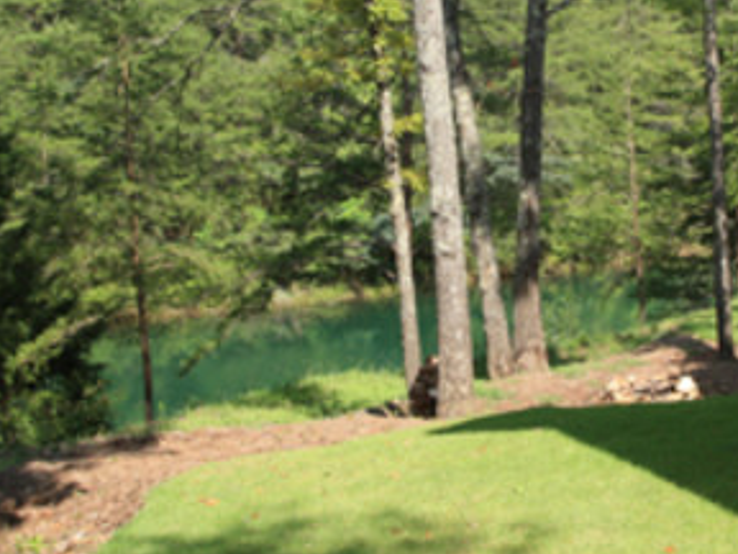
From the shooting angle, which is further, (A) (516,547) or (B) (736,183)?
(B) (736,183)

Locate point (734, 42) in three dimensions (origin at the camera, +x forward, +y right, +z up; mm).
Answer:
(32457, 11190, 7189)

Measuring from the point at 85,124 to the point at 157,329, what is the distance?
638 inches

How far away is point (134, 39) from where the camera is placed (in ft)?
66.4

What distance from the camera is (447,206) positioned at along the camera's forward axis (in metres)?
13.1

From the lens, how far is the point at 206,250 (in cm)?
2470

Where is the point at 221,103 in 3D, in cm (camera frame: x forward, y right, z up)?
(3736, -484, 583)

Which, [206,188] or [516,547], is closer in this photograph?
[516,547]

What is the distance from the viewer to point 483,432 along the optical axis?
10.6 metres

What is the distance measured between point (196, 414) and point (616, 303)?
18.4m

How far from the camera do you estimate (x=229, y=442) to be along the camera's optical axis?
41.9 ft

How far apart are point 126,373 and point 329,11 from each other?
17.6 metres

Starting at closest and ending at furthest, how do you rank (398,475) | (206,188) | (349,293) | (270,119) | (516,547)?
(516,547), (398,475), (270,119), (206,188), (349,293)

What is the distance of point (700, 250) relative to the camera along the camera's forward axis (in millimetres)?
36364

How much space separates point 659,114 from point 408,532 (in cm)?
3040

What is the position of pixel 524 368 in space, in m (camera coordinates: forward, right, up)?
(17.08, 2.44, -1.41)

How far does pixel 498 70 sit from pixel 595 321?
66.5ft

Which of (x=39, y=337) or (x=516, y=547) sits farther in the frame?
(x=39, y=337)

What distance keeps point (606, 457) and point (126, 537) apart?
3800 mm

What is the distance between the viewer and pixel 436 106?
42.1 feet

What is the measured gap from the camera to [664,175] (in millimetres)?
31420

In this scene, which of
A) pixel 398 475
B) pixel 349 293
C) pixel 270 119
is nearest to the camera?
pixel 398 475

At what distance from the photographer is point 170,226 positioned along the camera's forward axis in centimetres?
2588
